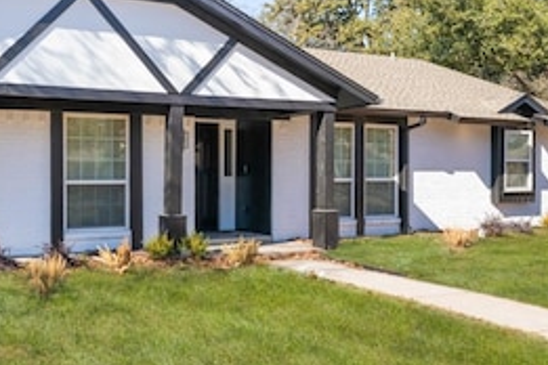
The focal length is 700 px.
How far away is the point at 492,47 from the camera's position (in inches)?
977

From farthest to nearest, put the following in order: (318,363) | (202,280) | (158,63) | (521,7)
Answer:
(521,7), (158,63), (202,280), (318,363)

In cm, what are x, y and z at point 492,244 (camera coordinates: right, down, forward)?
(408, 119, 1426)

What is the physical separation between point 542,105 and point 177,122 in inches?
399

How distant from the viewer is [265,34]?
1201 cm

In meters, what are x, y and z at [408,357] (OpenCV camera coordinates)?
(1.14, 1.54, 6.39)

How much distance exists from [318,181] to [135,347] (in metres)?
7.01

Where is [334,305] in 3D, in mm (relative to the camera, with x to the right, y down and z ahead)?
(642, 1379, 8037)

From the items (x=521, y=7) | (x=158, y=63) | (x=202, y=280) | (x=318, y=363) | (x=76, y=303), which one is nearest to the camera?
(x=318, y=363)

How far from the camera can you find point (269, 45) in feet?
39.9

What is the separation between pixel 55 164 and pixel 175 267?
2710 mm

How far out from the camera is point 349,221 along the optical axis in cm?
1477

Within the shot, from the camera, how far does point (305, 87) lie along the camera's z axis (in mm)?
12749

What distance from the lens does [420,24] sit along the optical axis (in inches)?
1049

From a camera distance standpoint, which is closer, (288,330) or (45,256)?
(288,330)

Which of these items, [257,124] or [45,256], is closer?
[45,256]

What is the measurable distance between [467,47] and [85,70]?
18299 mm

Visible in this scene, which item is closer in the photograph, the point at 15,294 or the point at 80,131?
the point at 15,294

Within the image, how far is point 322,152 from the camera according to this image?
499 inches

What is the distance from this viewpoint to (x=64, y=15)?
10.1 m

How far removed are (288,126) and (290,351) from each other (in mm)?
7873

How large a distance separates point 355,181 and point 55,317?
8981 mm

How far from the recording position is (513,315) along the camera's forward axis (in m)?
8.18
